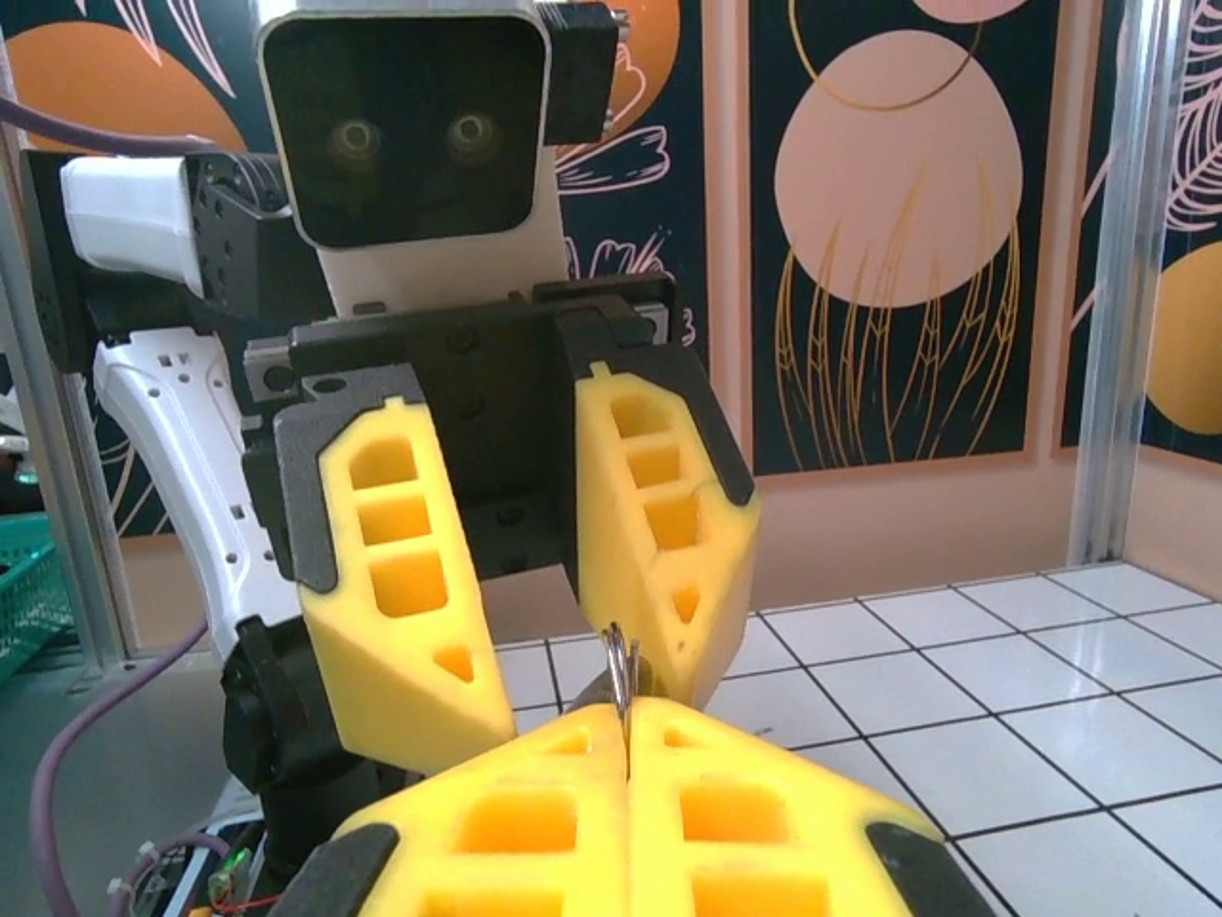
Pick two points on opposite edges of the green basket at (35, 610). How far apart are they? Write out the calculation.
Real size ≈ 13.7 cm
Edge pixels: (36, 514), (36, 654)
Apparent size = 654 − 514 = 140 px
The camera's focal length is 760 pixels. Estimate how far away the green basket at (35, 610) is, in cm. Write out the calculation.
Depth = focal length × real size ÷ apparent size = 760 × 13.7 ÷ 140 = 74.4 cm
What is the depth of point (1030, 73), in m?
0.717
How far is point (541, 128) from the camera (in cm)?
13.1
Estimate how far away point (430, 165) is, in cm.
13.0
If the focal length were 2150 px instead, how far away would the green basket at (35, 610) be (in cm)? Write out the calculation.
Depth = focal length × real size ÷ apparent size = 2150 × 13.7 ÷ 140 = 210.4 cm
